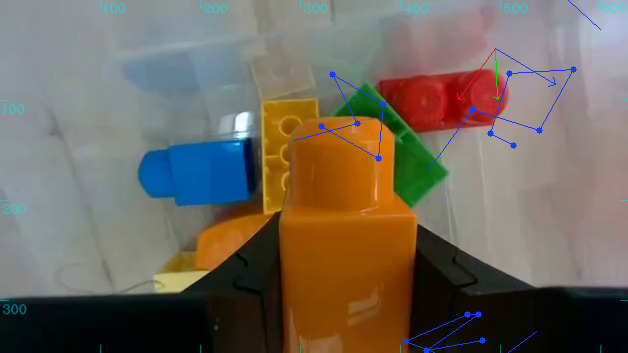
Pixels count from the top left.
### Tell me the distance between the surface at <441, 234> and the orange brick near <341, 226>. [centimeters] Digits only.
16

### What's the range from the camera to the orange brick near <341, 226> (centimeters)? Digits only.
7

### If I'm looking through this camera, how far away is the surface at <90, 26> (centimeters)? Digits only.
18

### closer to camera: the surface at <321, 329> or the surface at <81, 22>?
surface at <321, 329>

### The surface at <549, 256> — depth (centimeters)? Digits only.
21

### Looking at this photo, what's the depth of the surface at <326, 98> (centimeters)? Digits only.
19

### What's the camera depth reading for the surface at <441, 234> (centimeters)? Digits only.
21

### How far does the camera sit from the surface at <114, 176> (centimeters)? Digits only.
20

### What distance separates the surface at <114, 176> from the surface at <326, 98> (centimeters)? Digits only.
14

